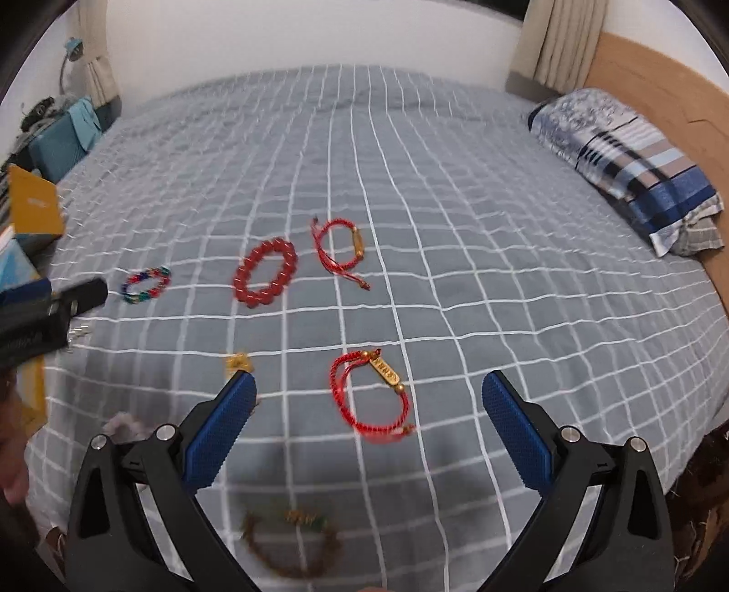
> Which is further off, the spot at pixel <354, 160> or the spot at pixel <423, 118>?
the spot at pixel <423, 118>
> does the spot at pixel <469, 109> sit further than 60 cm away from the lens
yes
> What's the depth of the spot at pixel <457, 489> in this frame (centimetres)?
approx. 15.7 cm
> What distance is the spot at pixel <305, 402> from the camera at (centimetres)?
approx. 18.9 cm
